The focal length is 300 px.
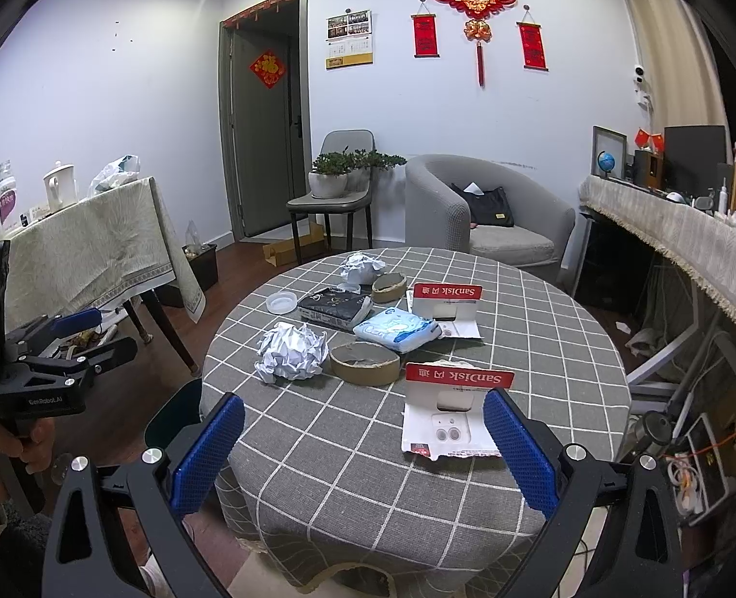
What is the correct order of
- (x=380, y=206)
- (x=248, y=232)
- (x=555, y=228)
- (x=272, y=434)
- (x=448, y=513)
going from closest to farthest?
(x=448, y=513), (x=272, y=434), (x=555, y=228), (x=380, y=206), (x=248, y=232)

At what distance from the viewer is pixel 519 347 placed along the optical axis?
0.936ft

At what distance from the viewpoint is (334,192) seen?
156.0 cm

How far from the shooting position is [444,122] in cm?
145.5

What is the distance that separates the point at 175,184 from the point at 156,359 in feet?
4.570

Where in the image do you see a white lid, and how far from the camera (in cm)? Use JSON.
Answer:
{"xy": [281, 302], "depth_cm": 37.9}

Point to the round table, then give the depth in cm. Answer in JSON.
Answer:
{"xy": [533, 319], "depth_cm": 33.2}

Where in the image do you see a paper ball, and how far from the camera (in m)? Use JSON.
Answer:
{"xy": [293, 351], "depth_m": 0.244}

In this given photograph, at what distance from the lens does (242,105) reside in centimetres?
200.7

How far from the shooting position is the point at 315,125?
172.8cm

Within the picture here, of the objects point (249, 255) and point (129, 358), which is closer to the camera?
point (129, 358)

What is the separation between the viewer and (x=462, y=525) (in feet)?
0.439

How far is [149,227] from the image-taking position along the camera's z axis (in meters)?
0.589

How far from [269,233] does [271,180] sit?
52.0 centimetres

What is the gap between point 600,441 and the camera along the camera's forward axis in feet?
0.545

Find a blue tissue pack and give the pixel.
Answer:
[396, 329]

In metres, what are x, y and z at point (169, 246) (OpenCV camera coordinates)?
(-0.526, -0.142, 0.654)

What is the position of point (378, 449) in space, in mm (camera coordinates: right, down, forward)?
(8, 106, 192)

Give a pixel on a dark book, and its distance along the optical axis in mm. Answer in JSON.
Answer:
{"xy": [335, 307], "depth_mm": 327}

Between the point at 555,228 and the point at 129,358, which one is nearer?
the point at 129,358

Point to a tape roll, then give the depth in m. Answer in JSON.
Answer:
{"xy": [364, 363], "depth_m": 0.247}

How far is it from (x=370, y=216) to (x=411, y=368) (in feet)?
5.562
